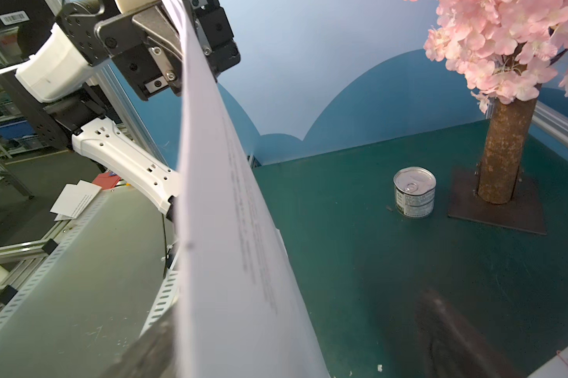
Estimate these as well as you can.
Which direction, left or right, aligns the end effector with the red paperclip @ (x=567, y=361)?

right

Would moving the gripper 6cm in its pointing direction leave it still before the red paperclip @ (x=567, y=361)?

yes

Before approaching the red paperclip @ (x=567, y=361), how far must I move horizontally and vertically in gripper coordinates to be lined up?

right by 31.9cm; down by 26.0cm

